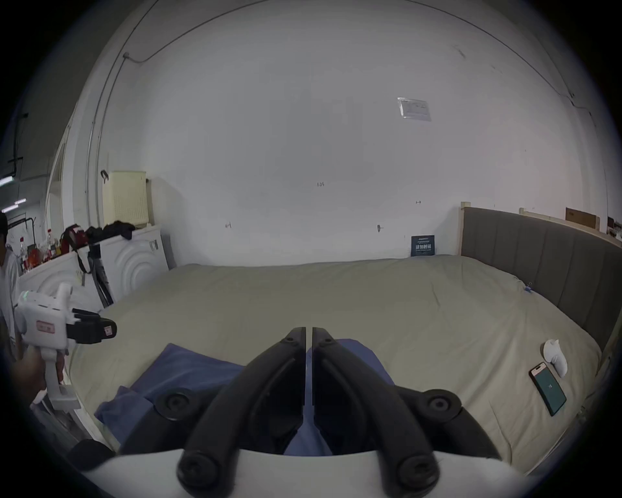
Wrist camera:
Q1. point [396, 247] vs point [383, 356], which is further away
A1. Point [396, 247]

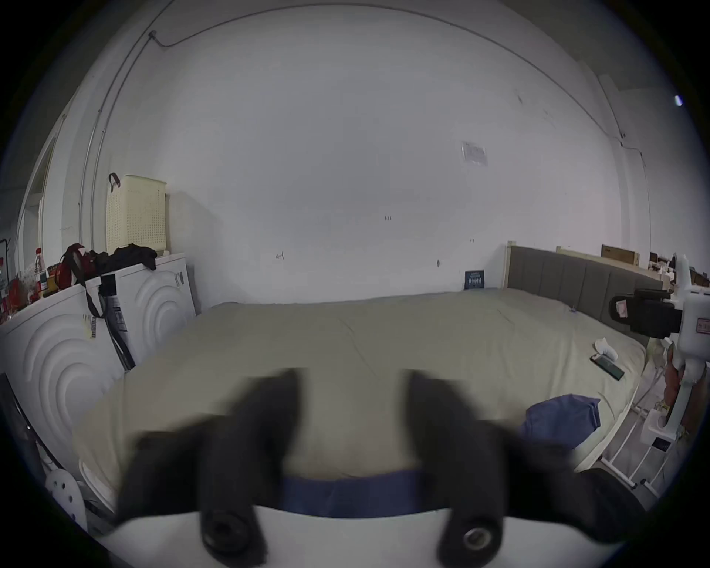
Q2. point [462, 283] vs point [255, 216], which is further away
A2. Point [462, 283]

